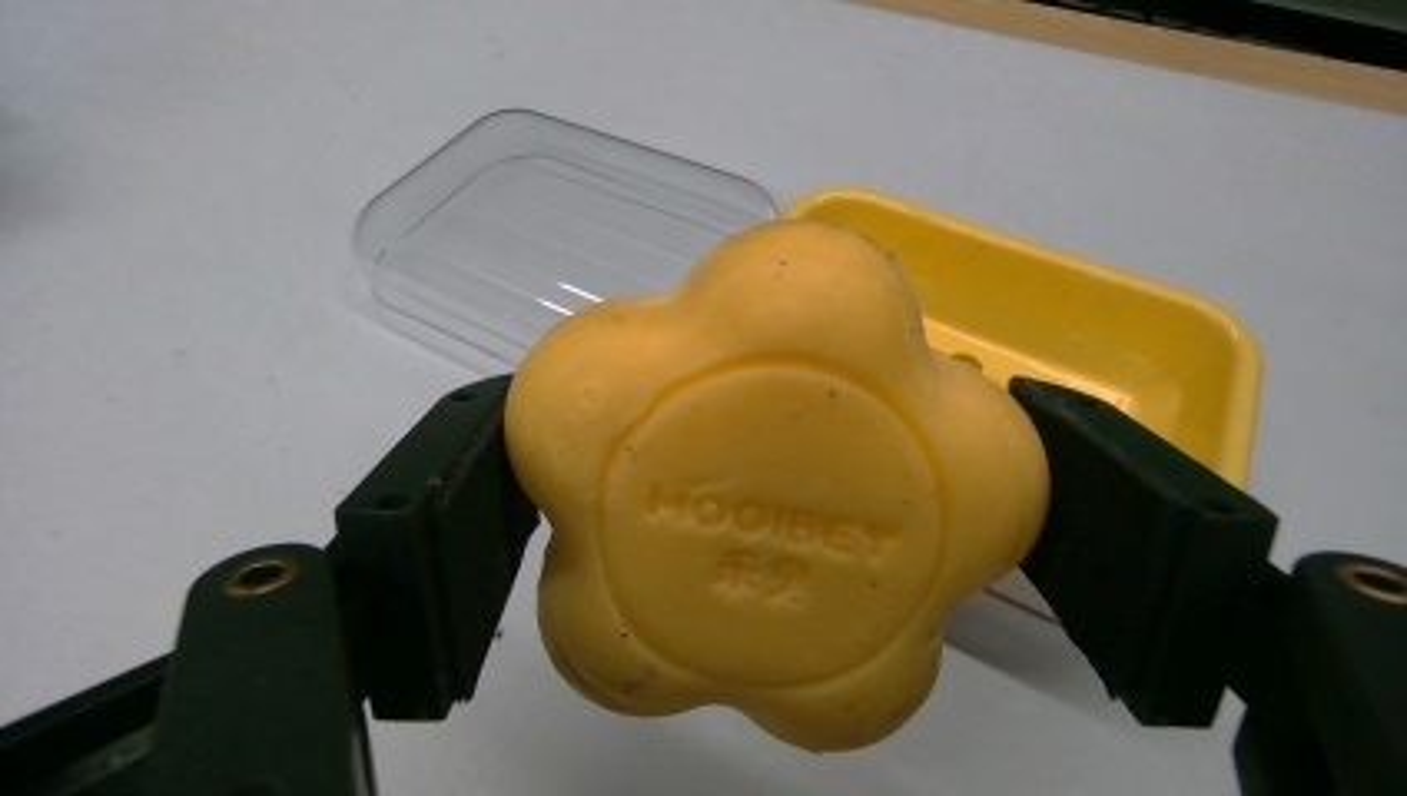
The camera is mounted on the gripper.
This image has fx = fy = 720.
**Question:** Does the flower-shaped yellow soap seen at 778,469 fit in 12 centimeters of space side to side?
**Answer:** yes

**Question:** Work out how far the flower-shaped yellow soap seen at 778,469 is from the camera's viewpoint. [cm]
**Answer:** around 7.0 centimeters

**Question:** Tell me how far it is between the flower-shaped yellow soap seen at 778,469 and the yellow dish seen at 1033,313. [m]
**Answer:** around 0.167 meters

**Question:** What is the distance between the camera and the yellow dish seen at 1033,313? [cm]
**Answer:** around 20.8 centimeters

